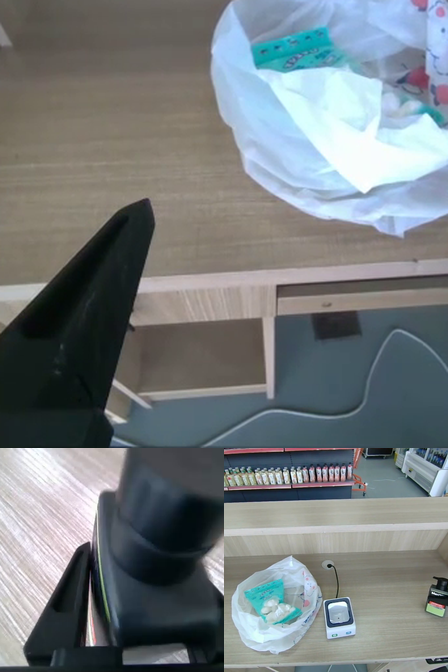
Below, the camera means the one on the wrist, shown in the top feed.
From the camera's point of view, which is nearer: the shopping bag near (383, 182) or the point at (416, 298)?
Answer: shopping bag near (383, 182)
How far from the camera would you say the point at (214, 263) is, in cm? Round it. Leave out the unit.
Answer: 37
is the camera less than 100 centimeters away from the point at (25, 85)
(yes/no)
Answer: Yes.
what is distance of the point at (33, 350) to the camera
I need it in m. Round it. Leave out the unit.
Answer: 0.08
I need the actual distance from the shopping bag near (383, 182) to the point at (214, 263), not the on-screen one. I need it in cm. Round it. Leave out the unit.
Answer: 16
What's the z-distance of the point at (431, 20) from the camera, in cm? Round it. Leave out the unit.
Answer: 43
